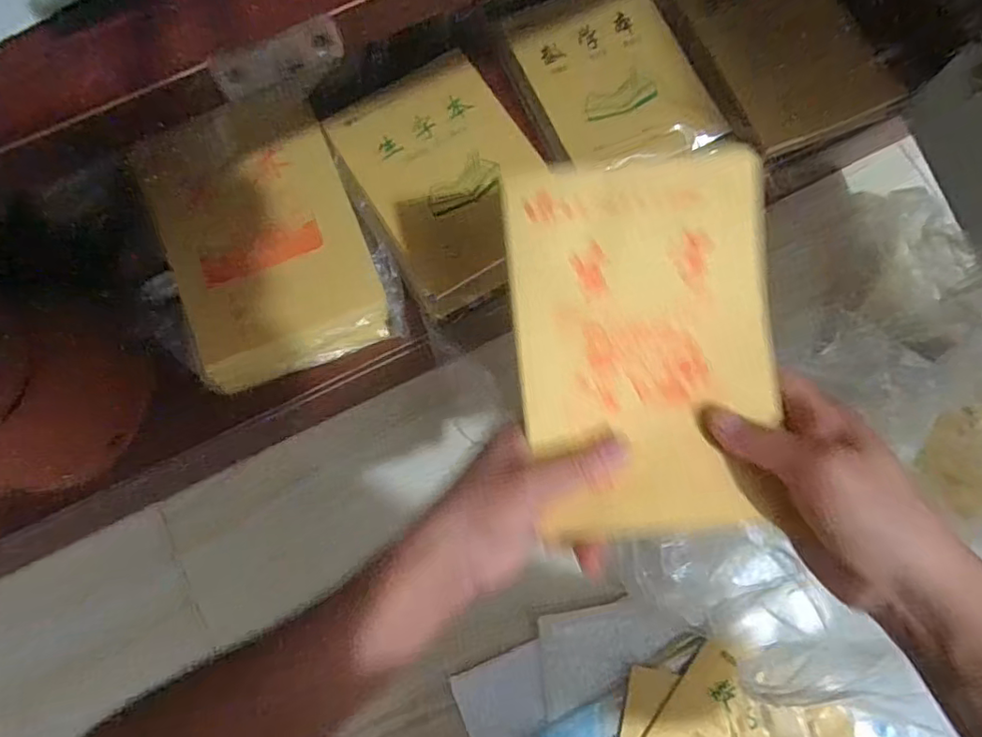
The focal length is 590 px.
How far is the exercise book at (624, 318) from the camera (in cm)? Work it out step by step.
Edge pixels: (641, 161), (641, 536)
Physical span ≈ 19.3 cm
Span in the image = 536 − 161 = 375 px
Depth = focal length × physical span ÷ span in the image = 590 × 19.3 ÷ 375 = 30.4 cm
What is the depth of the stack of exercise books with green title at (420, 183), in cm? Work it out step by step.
Edge pixels: (389, 86), (504, 287)
Physical span ≈ 18.1 cm
Span in the image = √((504 − 389)² + (287 − 86)²) = 232 px
Depth = focal length × physical span ÷ span in the image = 590 × 18.1 ÷ 232 = 46.0 cm
